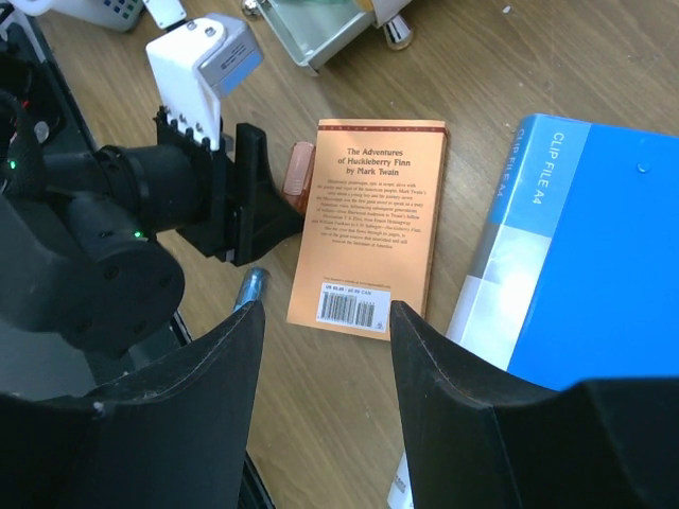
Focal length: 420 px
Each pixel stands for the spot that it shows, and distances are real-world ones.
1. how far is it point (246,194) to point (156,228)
Approximately 6.1 cm
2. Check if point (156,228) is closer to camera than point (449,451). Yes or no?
No
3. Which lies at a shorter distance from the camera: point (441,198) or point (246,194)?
Point (246,194)
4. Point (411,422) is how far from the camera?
Approximately 10.6 cm
